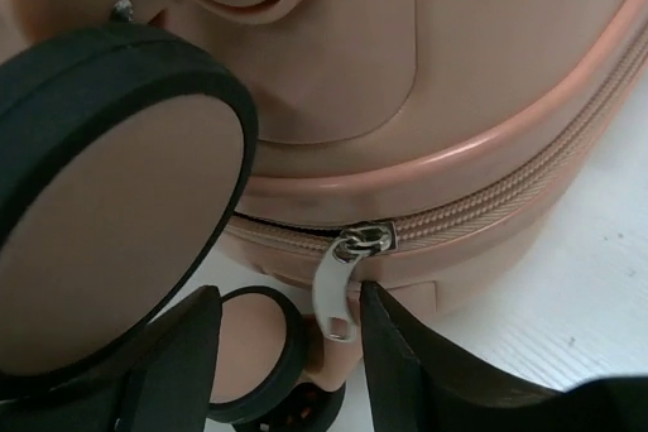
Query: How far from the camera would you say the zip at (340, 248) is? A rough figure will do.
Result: 13 cm
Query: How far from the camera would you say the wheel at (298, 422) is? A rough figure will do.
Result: 21 cm
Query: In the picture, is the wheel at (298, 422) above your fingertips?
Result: No
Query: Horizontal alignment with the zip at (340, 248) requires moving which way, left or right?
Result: Right
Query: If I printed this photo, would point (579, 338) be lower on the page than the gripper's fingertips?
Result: Yes
